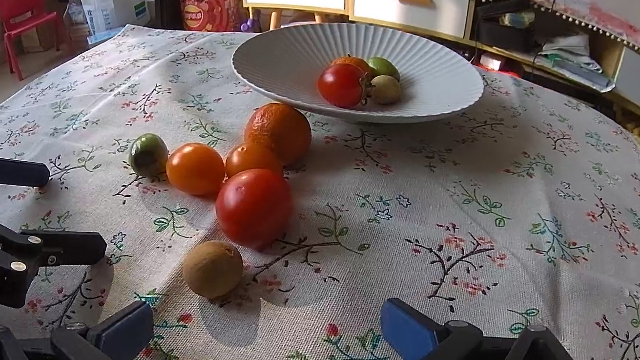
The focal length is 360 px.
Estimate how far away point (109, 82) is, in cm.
35.7
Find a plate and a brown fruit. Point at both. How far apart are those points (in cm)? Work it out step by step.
Plate: at (269, 57), depth ≈ 30.0 cm
Brown fruit: at (213, 262), depth ≈ 15.6 cm
Gap in the image plane ≈ 16.3 cm
Depth gap = 30.0 − 15.6 = 14.4 cm
Straight-line distance = √(gap in the image plane² + depth gap²) = √(16.3² + 14.4²) = 21.7 cm
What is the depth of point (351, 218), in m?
0.191
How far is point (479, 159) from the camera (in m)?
0.224
